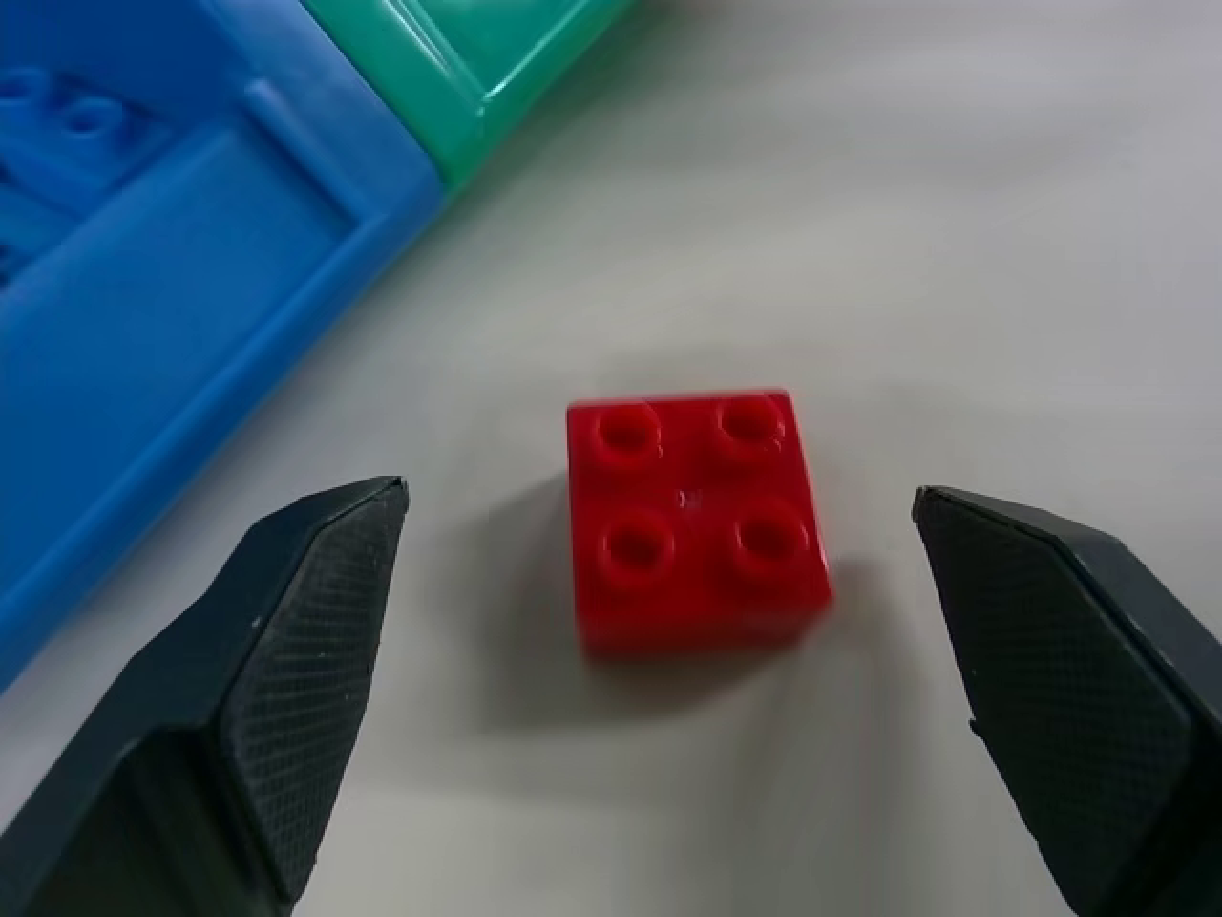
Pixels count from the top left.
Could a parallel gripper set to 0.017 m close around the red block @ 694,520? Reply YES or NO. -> NO.
